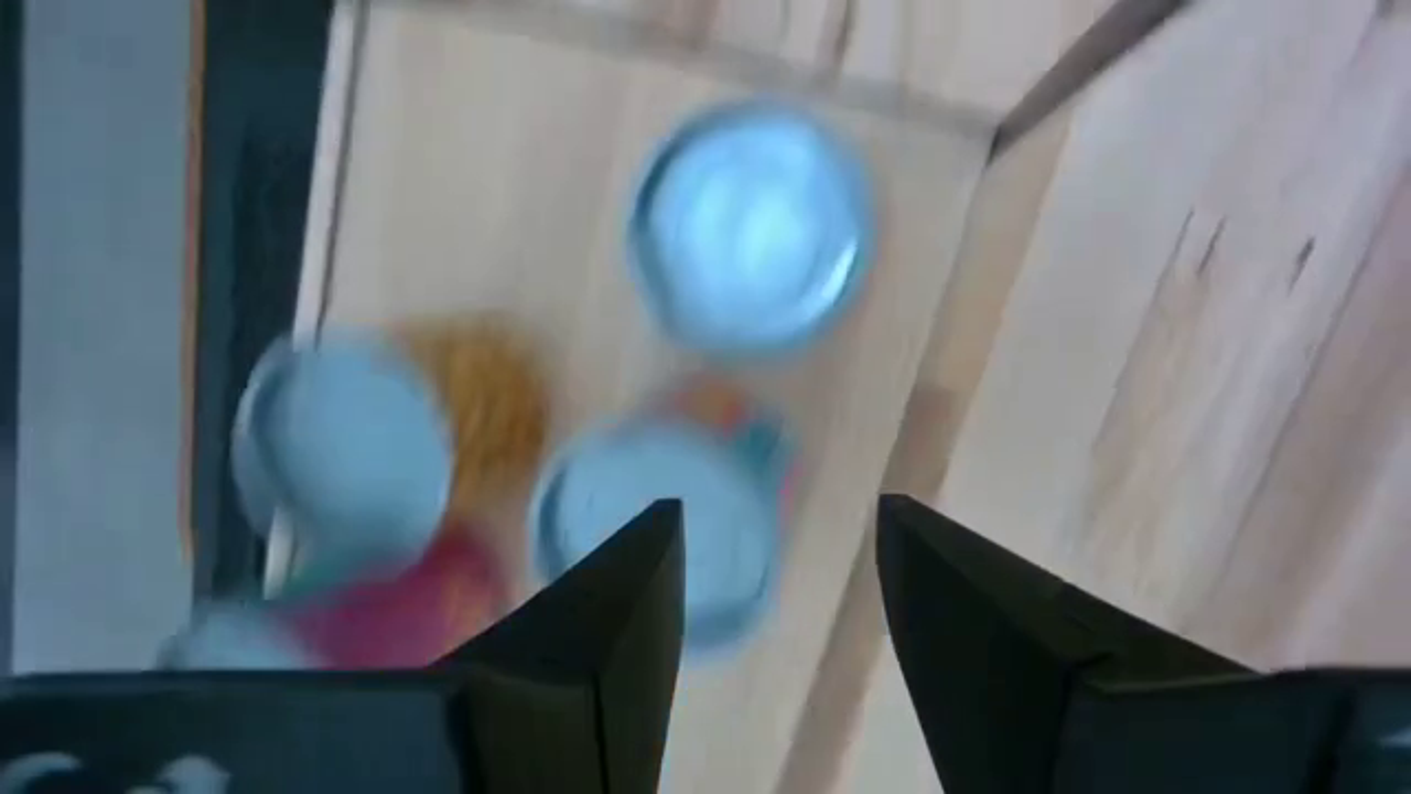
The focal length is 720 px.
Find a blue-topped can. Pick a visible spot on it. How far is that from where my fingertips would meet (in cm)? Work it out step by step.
Where the fingertips would meet: pixel (778, 529), depth ≈ 11.0 cm
Blue-topped can: pixel (752, 210), depth ≈ 18.2 cm
Ahead = object depth - fingertip depth = 18.2 - 11.0 = 7.2 cm
Right of the fingertips ≈ 0.0 cm
Down from the fingertips ≈ -6.8 cm
Straight-line distance = √(ahead² + right² + down²) = √(7.2² + 0.0² + (-6.8)²) = 9.9 cm
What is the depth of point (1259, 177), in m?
0.224
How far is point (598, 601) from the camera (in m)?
0.071
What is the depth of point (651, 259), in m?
0.188
